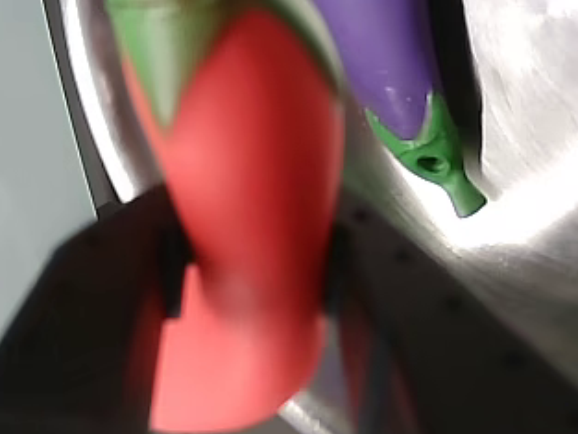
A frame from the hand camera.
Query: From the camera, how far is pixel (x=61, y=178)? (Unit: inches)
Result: 18.0 in
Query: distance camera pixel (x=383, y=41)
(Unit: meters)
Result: 0.236 m
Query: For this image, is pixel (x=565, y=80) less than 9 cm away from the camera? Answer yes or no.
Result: no
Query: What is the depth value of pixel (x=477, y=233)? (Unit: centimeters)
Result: 26.5 cm
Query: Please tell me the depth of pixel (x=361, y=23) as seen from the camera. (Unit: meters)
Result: 0.235 m
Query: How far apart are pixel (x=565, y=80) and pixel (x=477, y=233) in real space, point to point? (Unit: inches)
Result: 2.5 in
